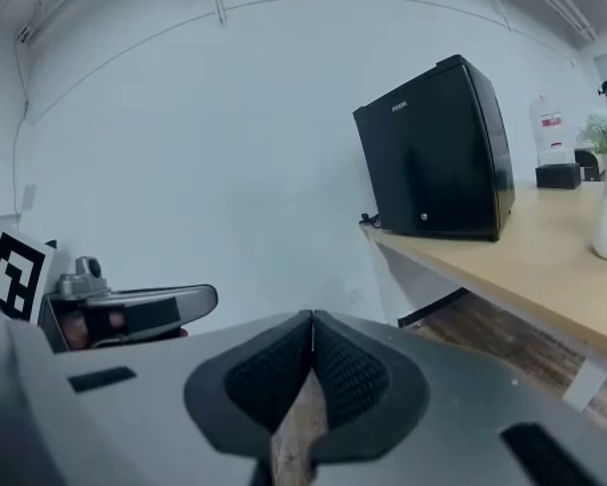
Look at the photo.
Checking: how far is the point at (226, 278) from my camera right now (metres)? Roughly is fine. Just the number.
0.91

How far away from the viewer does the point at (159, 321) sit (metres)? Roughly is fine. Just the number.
0.12

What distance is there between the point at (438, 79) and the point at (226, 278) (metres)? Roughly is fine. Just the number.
1.03

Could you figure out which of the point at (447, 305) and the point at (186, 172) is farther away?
point at (447, 305)

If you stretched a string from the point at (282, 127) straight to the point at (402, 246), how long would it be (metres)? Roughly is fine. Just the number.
0.69

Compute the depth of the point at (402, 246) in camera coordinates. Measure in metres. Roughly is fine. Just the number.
0.54

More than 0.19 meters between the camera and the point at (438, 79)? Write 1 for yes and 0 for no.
1

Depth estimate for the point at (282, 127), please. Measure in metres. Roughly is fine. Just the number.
0.79

